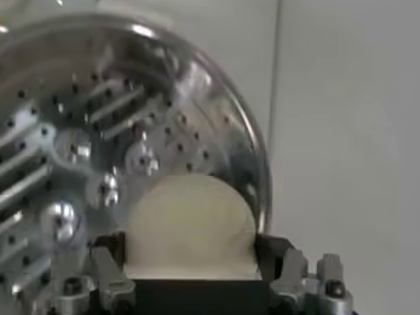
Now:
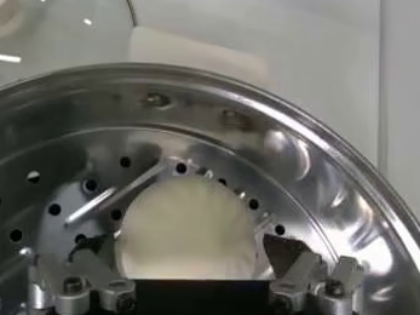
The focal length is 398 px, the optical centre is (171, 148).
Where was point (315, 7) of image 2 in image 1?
out of view
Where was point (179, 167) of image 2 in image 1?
[126, 81]
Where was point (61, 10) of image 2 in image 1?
out of view
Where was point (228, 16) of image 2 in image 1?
out of view
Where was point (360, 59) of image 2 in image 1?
[260, 33]
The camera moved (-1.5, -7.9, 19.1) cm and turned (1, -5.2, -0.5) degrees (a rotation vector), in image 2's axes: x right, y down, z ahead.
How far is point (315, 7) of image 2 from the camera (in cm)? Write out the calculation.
Same point in image 1: out of view, so can't triangulate
Depth ≈ 51.0 cm
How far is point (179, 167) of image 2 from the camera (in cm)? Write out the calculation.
Same point in image 1: (126, 81)
Lens distortion: small
Corrected for the turn = (126, 81) rotated by (-1, 5.2, 0.5) degrees = (163, 88)
Disparity in y = 88 - 167 = -79 px
Pixels from centre = 88 - 148 = -60 px
Depth = (focal length · move down - pixels from centre · move ahead) / disparity = (398 · (-7.9) - (-60) · 19.1) / (-79) = (-3144.2 - (-1146)) / (-79) = -1998.2 / (-79) = 25.3 cm
